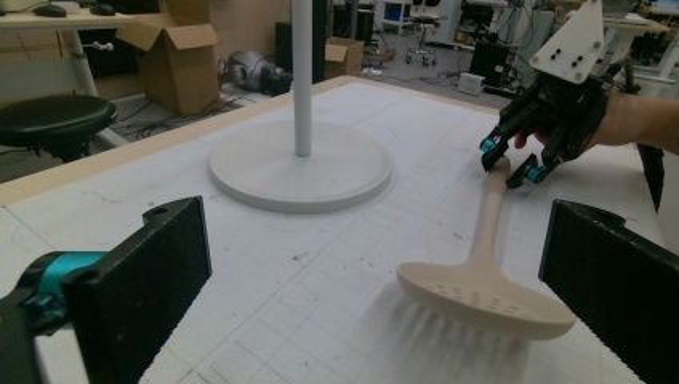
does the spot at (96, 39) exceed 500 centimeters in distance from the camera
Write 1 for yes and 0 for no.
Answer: 0
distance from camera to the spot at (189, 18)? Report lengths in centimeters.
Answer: 216.3
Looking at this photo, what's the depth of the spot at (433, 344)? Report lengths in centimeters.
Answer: 21.8
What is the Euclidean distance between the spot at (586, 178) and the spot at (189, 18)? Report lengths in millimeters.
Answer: 2388
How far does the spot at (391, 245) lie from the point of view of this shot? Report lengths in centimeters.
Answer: 29.7
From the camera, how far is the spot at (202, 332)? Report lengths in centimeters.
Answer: 21.3
